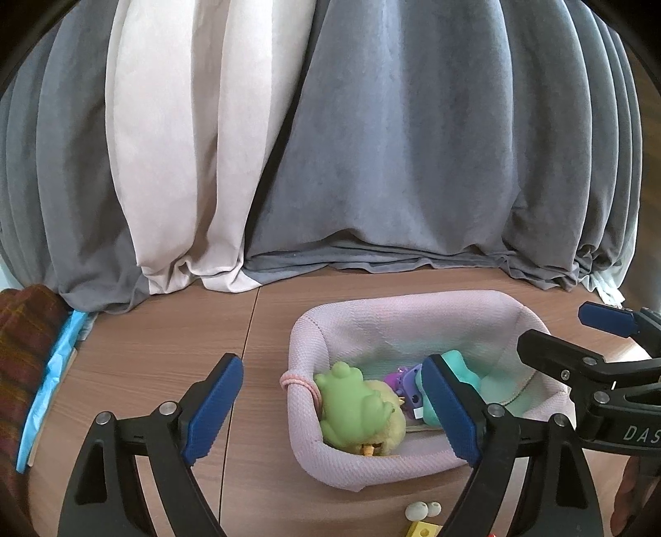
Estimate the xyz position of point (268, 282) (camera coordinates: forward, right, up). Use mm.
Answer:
(441, -110, 8)

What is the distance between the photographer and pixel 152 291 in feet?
1.306

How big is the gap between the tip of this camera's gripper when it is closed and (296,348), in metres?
0.056

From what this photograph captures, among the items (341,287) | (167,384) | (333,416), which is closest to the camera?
(333,416)

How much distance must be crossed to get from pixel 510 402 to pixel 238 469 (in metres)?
0.280

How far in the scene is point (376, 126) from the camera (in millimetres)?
296

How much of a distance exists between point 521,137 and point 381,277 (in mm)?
401

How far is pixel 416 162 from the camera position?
38.0 cm

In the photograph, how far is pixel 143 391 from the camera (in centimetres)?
25.1

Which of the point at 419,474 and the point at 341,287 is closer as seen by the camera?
the point at 419,474

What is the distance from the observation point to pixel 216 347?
1.060 feet

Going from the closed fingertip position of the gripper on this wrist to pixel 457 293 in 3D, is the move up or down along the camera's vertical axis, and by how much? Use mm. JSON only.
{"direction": "up", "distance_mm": 29}

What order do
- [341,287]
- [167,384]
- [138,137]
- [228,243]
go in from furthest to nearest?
[341,287] → [228,243] → [167,384] → [138,137]

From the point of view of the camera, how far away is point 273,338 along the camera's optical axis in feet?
1.117

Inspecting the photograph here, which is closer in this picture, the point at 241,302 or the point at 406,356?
the point at 406,356

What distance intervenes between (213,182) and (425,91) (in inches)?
14.39

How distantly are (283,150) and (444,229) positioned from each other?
12.57 inches

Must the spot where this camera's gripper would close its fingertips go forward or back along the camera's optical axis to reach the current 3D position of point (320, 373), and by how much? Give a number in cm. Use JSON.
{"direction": "forward", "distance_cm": 5.5}

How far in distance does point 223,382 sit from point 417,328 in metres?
0.180

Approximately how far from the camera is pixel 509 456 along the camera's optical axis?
0.151 ft

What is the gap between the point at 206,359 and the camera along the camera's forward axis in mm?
305

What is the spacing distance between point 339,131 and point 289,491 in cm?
40.1

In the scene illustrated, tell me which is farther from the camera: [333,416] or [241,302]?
[241,302]

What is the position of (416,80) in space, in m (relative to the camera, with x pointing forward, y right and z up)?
(0.291, 0.136, 0.329)

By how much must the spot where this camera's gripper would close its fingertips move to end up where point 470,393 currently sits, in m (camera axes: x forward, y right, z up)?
(-0.052, 0.052, -0.004)

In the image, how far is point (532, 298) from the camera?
394 millimetres

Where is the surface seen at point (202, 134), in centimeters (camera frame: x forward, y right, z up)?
(27.1, -17.5, 20.8)
